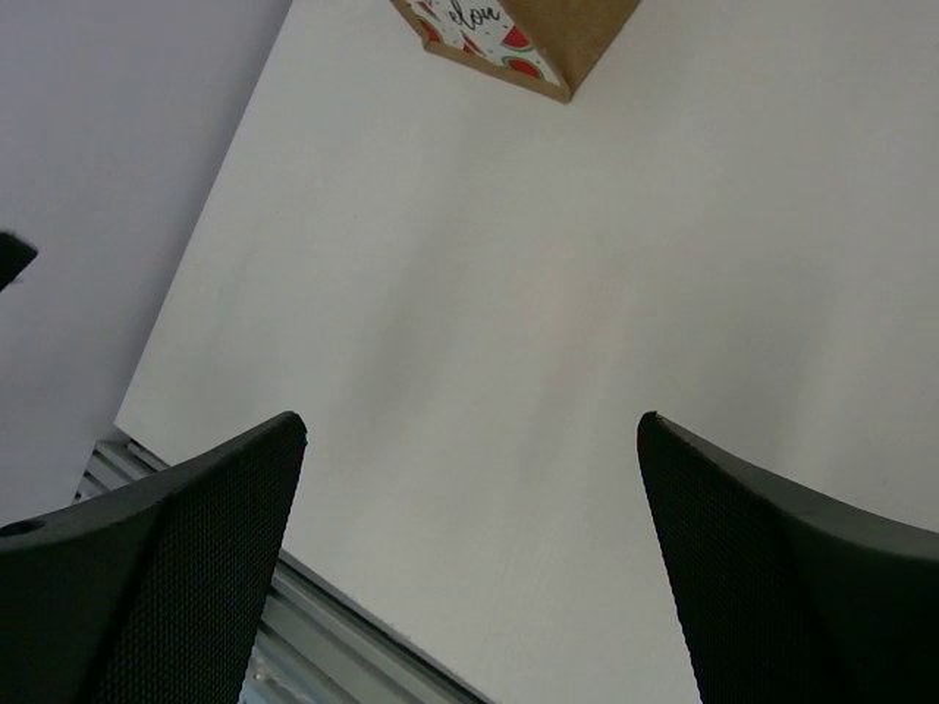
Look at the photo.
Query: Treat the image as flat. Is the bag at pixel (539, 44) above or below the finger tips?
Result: In the image, the bag at pixel (539, 44) is above the finger tips.
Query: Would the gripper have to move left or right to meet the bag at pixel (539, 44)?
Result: My answer: right.
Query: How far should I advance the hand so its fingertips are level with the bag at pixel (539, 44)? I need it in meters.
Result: Something like 0.392 m.
